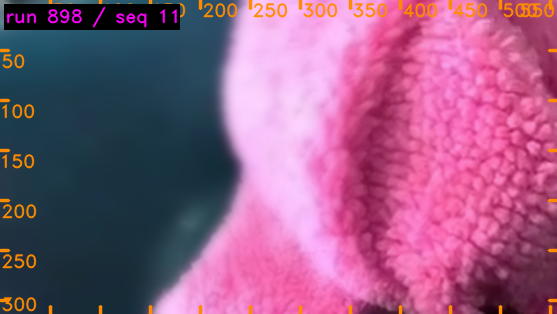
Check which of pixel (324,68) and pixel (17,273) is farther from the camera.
pixel (17,273)
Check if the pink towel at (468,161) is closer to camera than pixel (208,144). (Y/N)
Y
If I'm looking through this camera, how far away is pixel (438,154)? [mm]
around 84 millimetres
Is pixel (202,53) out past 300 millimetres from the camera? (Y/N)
N
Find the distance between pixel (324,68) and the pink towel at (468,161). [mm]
around 25 millimetres
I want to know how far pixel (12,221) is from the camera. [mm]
around 221 millimetres
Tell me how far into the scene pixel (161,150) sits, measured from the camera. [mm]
around 242 millimetres
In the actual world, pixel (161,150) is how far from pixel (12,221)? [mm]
around 56 millimetres
